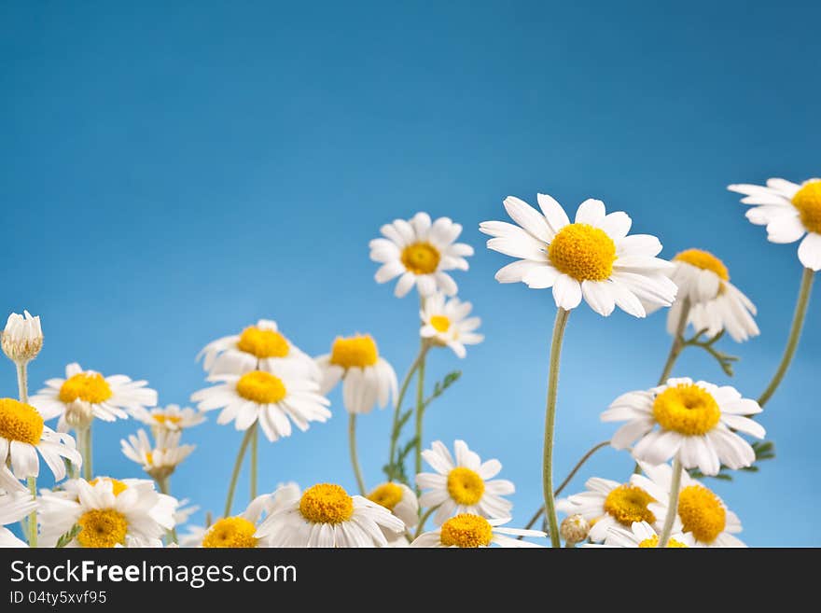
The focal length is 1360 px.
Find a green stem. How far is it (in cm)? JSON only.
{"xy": [551, 423], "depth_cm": 21.6}
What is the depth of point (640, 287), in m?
0.221
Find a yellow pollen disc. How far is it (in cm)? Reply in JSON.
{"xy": [687, 410], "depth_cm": 20.9}
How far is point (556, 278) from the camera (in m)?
0.217
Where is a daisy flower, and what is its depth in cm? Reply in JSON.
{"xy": [580, 256], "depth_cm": 21.9}
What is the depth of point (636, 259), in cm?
22.5
